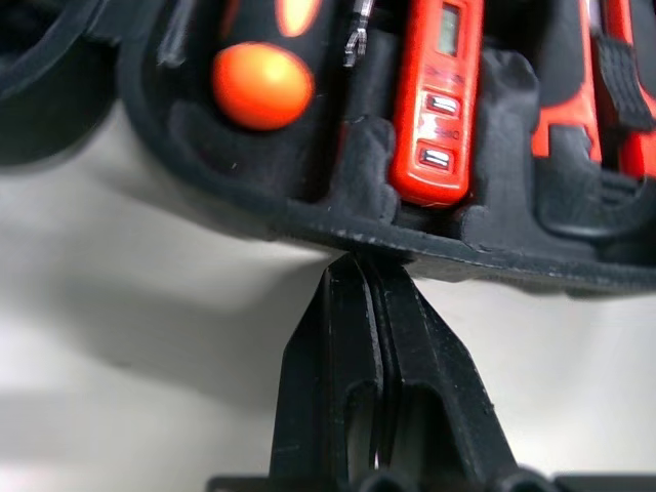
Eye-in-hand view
- the spot at x=305, y=96 depth estimate: 10.1 centimeters.
- camera range to the spot at x=223, y=268: 10.0 centimeters.
- the spot at x=340, y=53 depth from viewpoint: 10.9 centimeters.
- estimated depth of the tester seen at x=444, y=114: 9.9 centimeters.
- the spot at x=243, y=42 observed depth: 9.5 centimeters.
- distance between the spot at x=62, y=170 and the tester seen at x=444, y=114: 9.5 centimeters.
- d(the spot at x=243, y=42, the spot at x=535, y=128): 7.8 centimeters.
- 3D dist the spot at x=305, y=96 to the spot at x=223, y=268: 4.8 centimeters.
